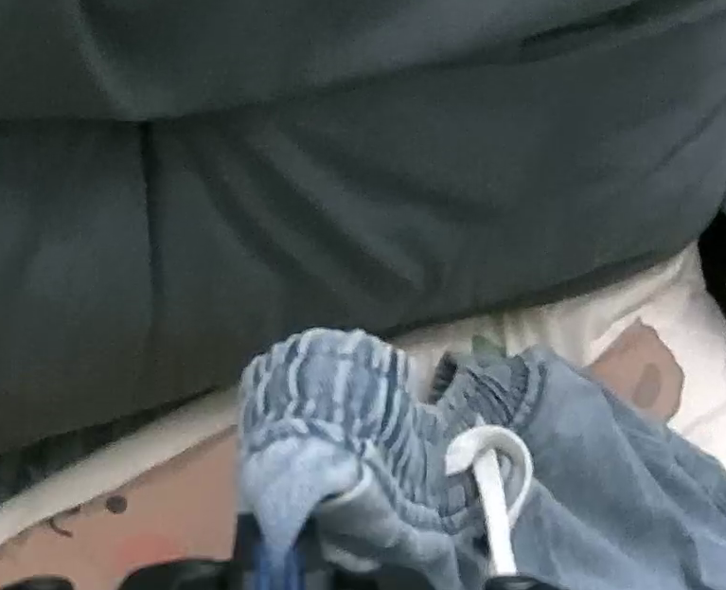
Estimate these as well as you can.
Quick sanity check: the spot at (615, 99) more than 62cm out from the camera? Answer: No.
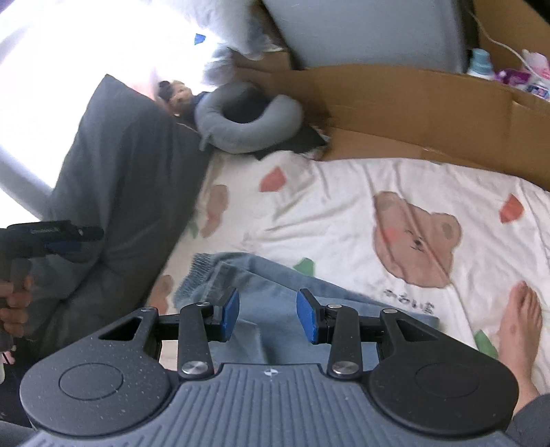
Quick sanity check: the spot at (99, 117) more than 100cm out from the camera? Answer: No.
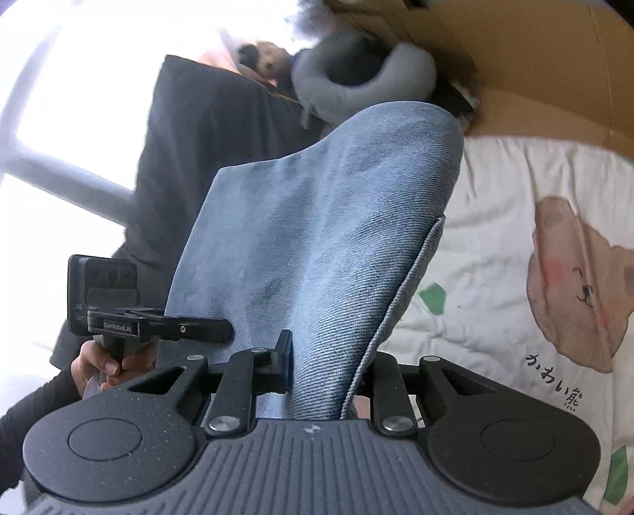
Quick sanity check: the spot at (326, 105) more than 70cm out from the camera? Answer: No.
